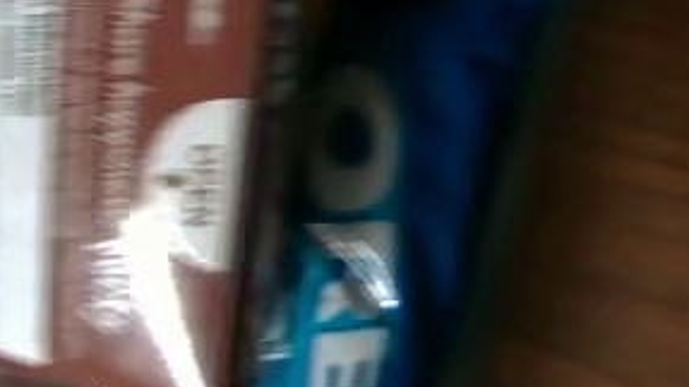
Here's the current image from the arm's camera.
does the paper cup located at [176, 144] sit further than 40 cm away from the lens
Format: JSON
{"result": null}

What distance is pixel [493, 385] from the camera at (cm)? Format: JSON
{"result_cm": 19.5}

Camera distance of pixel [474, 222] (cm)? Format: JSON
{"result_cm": 16.6}

